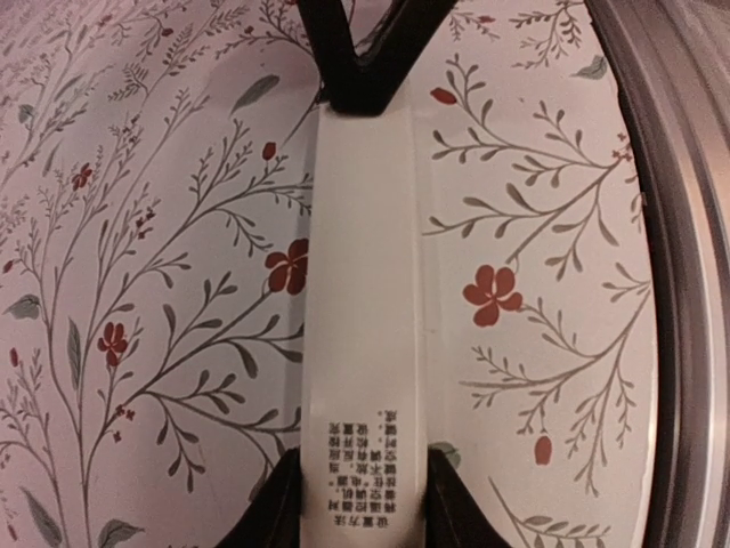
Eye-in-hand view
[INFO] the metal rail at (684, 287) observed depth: 10.7cm
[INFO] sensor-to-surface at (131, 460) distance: 10.5cm
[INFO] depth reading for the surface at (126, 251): 13.2cm
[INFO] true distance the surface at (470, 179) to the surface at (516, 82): 5.5cm
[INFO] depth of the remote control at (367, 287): 9.1cm
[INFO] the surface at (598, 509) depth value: 8.6cm
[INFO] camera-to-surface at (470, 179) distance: 12.6cm
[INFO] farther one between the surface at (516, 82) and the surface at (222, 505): the surface at (516, 82)
